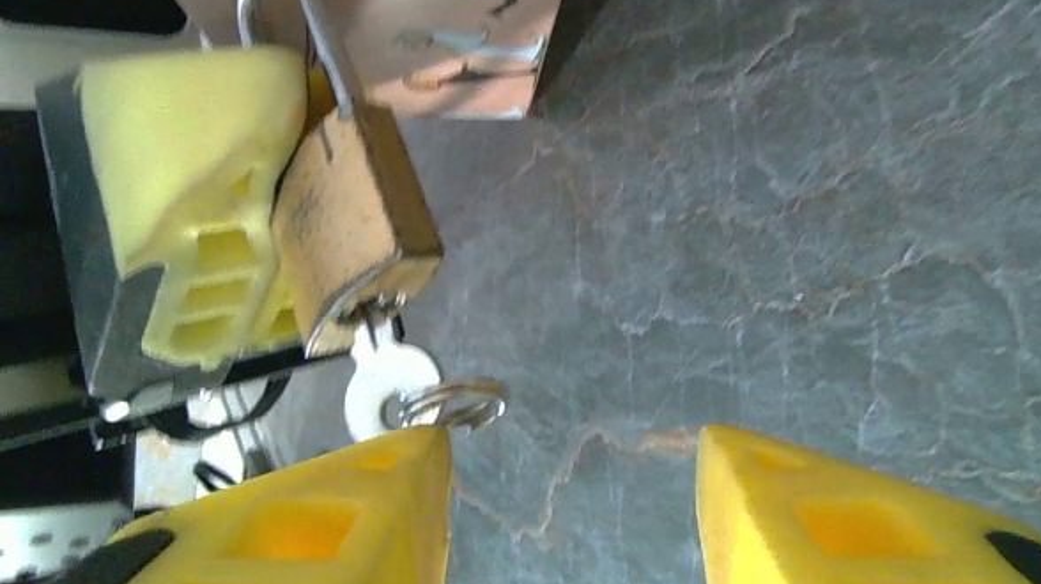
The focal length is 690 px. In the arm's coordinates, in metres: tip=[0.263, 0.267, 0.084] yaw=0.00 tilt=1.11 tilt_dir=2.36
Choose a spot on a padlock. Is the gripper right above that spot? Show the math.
Padlock: pixel (351, 222)
Going straight down, the gripper lands at: (867, 429)
Offset right in the image ≈ -0.012 m
Offset up in the image ≈ 0.031 m
Image right, in the arm's axes = (cos(yaw), sin(yaw)) = (cos(0.00), sin(0.00)) = (1.000, 0.000)
Image up, in the arm's axes = (-sin(yaw), cos(yaw)) = (0.000, 1.000)
Move = offset right × image right + offset up × image up = -0.012 × (1.000, 0.000) + 0.031 × (0.000, 1.000) = (-0.012, 0.031) m
New position = tip + move = (0.263, 0.267) + (-0.012, 0.031) = (0.251, 0.298) m
Distance to move = √((-0.012)² + 0.031²) = 0.033 m
Lined up (within 0.02 m)? 0.033 ≥ 0.02, so no
